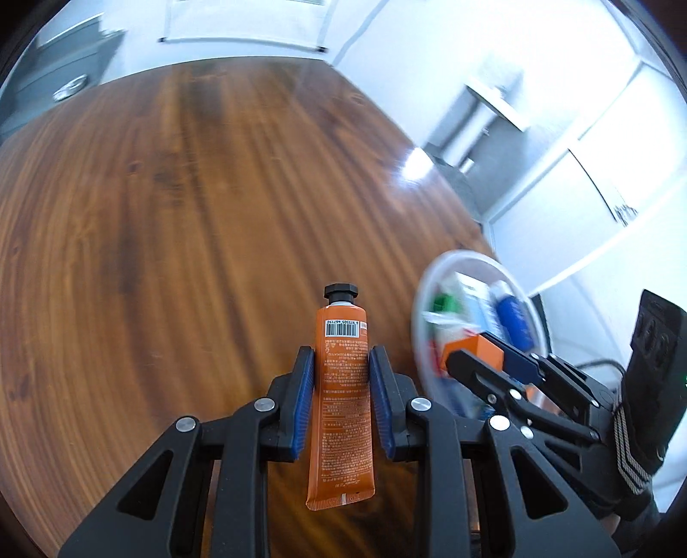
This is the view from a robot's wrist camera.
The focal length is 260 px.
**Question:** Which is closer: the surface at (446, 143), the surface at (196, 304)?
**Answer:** the surface at (196, 304)

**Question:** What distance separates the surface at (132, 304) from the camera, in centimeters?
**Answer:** 17.5 cm

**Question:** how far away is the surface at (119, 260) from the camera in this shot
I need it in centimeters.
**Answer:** 18.3 cm

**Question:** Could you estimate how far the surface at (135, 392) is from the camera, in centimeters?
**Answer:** 14.8 cm

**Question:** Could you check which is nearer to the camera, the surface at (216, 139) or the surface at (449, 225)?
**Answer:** the surface at (216, 139)

